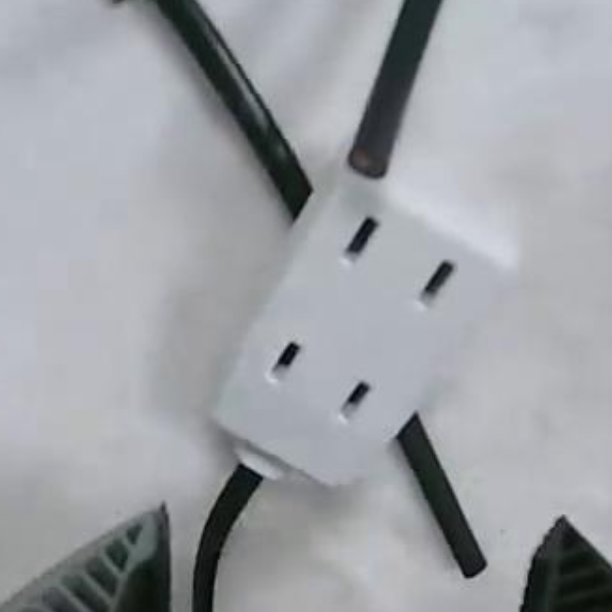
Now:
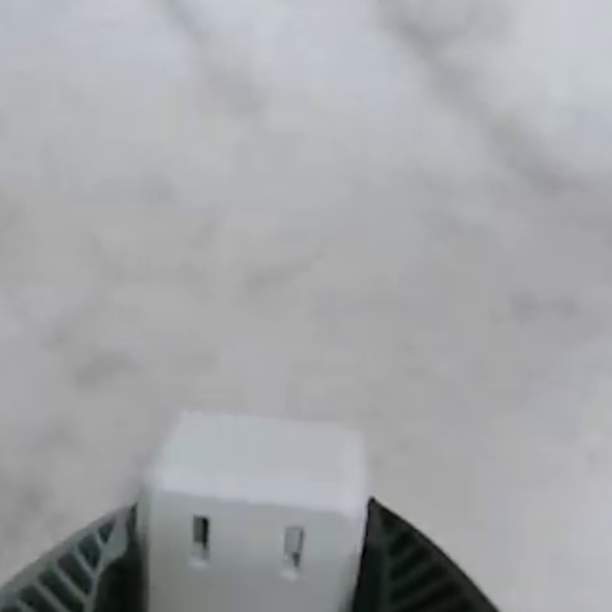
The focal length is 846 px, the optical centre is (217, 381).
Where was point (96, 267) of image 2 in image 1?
out of view
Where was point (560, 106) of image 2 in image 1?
out of view
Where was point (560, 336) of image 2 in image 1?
out of view
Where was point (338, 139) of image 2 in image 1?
out of view
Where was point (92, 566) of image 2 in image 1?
on the gripper
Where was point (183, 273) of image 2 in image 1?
out of view
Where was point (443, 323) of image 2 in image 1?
out of view
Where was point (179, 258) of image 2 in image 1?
out of view
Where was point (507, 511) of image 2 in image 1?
out of view
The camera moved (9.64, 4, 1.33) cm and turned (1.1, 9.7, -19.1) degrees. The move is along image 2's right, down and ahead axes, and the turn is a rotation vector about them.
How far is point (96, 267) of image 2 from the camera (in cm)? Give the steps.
In image 1: out of view, so can't triangulate
Depth by eye ≈ 13.9 cm
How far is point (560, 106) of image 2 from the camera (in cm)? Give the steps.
In image 1: out of view, so can't triangulate
Depth by eye ≈ 12.9 cm
